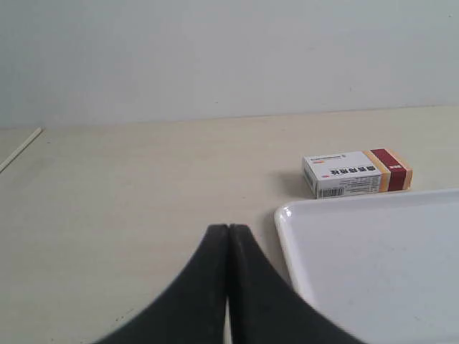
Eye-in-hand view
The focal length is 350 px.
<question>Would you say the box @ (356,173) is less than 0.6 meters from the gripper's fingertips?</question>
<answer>yep</answer>
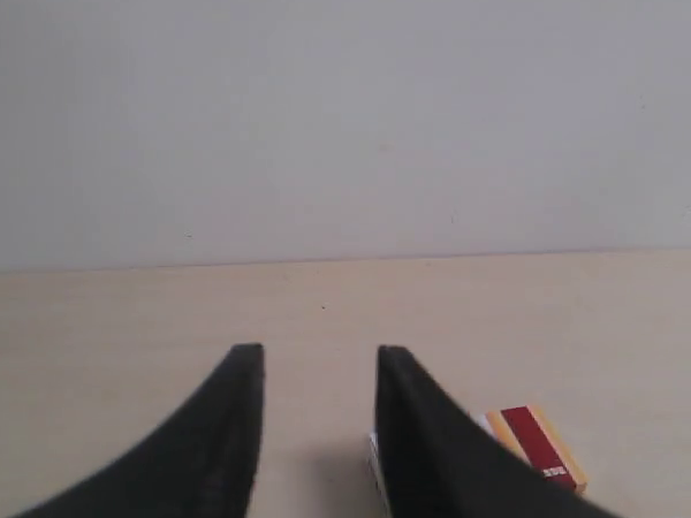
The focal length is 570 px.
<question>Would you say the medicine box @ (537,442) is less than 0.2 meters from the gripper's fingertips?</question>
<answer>nope</answer>
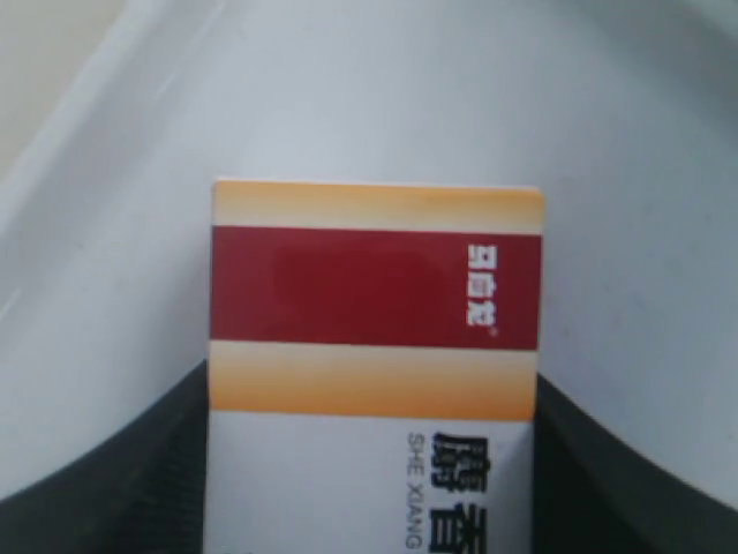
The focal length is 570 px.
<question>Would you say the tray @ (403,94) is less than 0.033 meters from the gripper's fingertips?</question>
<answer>nope</answer>
